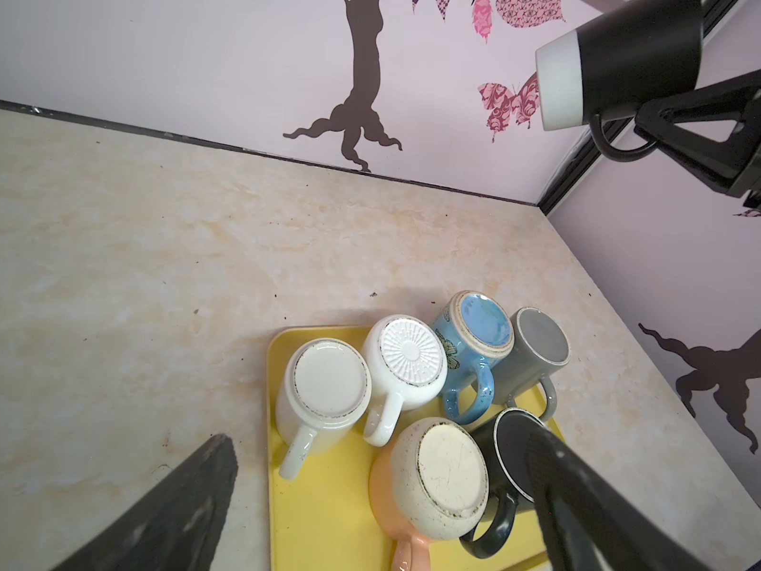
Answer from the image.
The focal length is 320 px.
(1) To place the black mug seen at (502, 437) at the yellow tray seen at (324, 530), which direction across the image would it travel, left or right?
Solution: Left.
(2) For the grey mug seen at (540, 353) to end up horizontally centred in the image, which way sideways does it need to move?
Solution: Left.
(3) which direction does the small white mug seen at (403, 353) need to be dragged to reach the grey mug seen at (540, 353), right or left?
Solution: Right.
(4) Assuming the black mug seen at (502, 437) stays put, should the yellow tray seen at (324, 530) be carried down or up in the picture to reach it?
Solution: Up.
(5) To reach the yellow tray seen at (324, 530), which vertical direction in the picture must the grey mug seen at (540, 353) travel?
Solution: Down.
